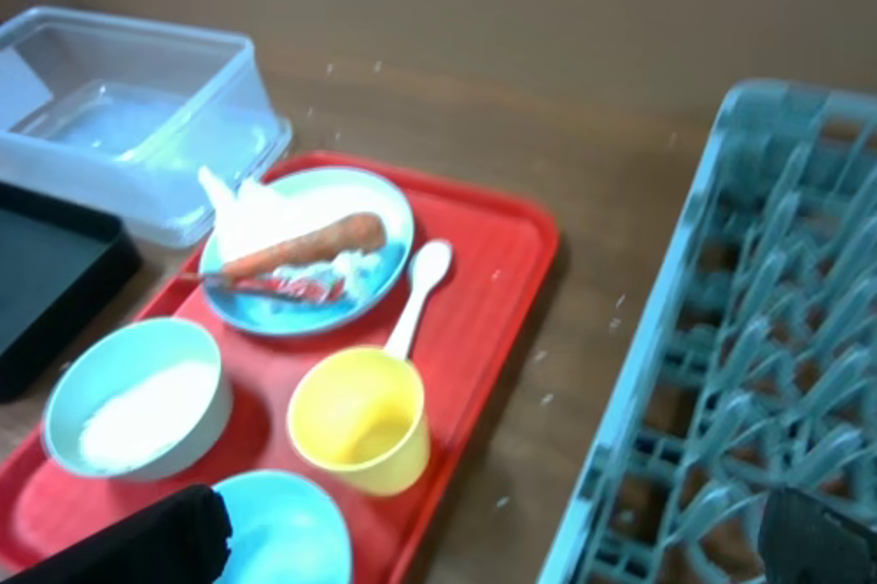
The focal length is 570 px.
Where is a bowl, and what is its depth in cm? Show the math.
Position in the image: (160, 422)
Edges: (49, 398), (231, 398)
Size in the image = 231 - 49 = 182 px
Physical size ≈ 12.2 cm
Depth = focal length · physical size / size in the image = 570 · 12.2 / 182 = 38.2 cm
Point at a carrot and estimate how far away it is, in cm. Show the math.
Position in the image: (354, 235)
Edges: (236, 259), (383, 228)
Size in the image = √((383 - 236)² + (259 - 228)²) = 150 px
Physical size ≈ 12.6 cm
Depth = focal length · physical size / size in the image = 570 · 12.6 / 150 = 47.9 cm
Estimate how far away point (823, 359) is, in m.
0.39
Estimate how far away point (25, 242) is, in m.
0.55
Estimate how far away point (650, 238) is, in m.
0.48
